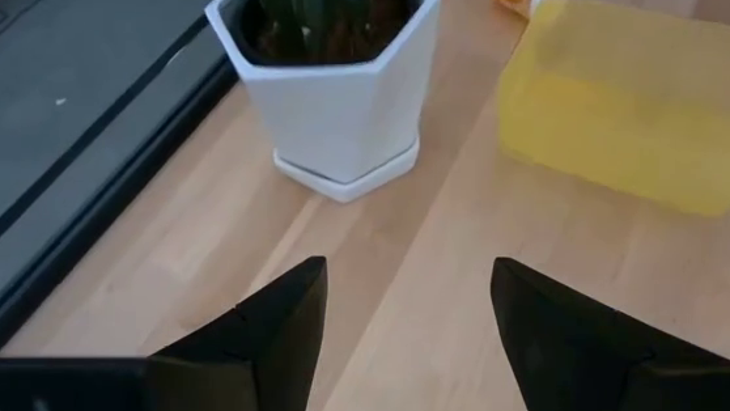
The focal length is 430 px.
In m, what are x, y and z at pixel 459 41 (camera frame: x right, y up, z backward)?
(0.098, 0.169, -0.436)

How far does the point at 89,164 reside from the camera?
160.3 cm

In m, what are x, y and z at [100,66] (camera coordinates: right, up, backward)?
(-1.166, 0.613, -1.867)

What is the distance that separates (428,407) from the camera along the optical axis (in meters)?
0.26

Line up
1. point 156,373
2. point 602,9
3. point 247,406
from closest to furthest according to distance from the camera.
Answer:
point 156,373 → point 247,406 → point 602,9

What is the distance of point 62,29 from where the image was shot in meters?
2.04

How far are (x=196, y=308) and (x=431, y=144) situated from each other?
231 millimetres

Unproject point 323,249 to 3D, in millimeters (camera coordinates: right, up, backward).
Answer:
(-32, -34, -330)

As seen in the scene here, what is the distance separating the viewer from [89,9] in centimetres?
210.2

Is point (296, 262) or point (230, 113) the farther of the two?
point (230, 113)

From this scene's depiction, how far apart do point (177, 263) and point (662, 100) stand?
0.43m

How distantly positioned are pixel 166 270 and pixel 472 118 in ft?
0.95

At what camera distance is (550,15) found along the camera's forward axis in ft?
1.17

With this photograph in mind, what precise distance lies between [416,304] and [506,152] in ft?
0.50

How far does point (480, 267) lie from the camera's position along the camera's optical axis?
0.31 metres

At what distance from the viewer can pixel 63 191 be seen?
1.55 m

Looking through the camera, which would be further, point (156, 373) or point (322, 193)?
point (322, 193)

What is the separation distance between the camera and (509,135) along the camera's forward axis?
1.099ft

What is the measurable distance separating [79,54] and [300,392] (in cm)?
235.4

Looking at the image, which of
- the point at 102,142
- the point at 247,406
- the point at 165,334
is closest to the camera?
the point at 247,406

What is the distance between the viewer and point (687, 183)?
0.29 metres

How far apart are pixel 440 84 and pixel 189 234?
0.27 m

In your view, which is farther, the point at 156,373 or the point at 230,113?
the point at 230,113
